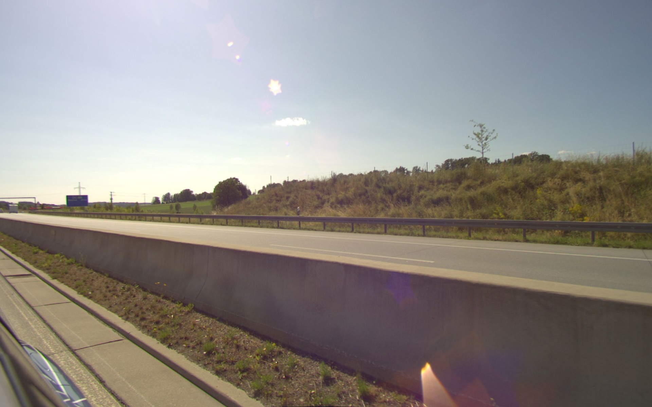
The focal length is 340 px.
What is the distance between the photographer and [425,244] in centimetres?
1163

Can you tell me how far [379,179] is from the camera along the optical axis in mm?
25963

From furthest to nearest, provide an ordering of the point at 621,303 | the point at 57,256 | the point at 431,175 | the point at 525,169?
the point at 431,175 → the point at 525,169 → the point at 57,256 → the point at 621,303

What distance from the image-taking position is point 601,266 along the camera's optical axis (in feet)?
23.4

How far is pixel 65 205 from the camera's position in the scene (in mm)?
70782

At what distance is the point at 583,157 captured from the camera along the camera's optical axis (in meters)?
17.9

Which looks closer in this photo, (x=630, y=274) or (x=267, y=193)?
(x=630, y=274)

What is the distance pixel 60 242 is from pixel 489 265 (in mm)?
12102

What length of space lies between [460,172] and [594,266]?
15.6 metres

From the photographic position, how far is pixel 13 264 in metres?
9.62

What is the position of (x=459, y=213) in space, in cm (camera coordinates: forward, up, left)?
(1802, -58, -737)

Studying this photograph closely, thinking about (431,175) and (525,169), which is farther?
(431,175)

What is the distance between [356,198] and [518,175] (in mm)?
10386

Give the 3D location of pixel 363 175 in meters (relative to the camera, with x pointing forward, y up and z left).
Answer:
(27.89, 2.19, -3.50)

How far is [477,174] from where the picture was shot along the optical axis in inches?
839

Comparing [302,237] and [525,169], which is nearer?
[302,237]

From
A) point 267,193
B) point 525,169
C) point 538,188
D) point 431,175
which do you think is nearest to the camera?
point 538,188

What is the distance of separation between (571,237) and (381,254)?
24.4 ft

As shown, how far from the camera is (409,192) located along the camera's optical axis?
2283 cm

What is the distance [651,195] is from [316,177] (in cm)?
2152

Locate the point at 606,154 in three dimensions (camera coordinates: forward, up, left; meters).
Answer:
(18.33, 2.53, -15.45)

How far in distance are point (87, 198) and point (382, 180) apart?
2862 inches

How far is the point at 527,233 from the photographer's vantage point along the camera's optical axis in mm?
15222
